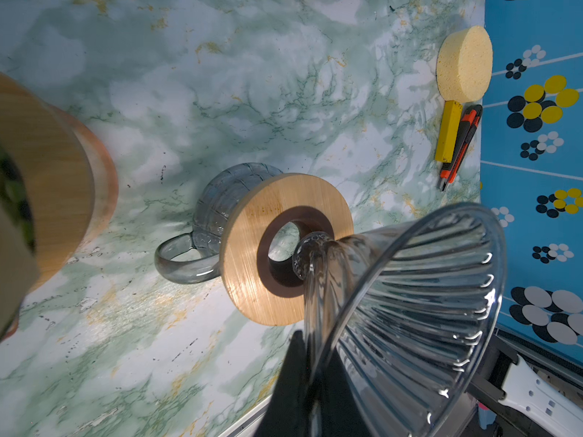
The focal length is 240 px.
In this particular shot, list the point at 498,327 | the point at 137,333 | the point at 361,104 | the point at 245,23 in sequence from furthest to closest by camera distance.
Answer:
the point at 498,327, the point at 361,104, the point at 137,333, the point at 245,23

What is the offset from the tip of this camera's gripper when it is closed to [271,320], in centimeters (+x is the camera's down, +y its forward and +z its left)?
(1.8, 7.3, 1.9)

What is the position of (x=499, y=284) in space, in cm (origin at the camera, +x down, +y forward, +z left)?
(3.0, 11.1, -9.9)

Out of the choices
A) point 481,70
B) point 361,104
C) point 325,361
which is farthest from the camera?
point 481,70

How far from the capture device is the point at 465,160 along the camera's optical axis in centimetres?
43.9

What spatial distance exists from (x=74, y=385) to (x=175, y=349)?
0.237 ft

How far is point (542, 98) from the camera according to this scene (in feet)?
1.29

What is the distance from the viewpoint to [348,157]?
1.003ft

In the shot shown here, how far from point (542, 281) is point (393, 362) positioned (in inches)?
24.17

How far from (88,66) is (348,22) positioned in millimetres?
251

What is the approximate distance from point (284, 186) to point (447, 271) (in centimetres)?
9.9

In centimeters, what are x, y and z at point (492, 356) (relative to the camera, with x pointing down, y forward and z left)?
(16.5, 30.3, -25.7)

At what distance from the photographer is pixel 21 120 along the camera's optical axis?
4.00 inches

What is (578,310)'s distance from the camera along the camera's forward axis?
46.1 centimetres

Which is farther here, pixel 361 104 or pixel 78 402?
pixel 361 104

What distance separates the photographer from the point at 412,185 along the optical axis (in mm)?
378

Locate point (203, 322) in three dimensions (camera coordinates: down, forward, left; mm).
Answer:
(98, 265, 87)

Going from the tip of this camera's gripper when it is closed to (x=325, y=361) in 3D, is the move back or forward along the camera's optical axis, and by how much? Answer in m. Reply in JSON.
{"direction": "back", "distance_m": 0.021}

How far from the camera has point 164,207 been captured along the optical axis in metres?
0.22

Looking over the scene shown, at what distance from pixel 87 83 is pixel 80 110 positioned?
0.02 meters

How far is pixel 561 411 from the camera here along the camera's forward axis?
0.30 meters

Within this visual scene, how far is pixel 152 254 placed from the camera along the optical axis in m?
0.23

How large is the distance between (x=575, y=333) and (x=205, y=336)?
0.72 meters

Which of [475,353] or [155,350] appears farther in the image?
[155,350]

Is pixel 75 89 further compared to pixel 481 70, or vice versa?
pixel 481 70

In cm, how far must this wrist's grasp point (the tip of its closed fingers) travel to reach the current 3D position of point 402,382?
6.8

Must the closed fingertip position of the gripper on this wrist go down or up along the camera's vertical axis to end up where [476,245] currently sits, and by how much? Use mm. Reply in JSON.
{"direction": "up", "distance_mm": 33}
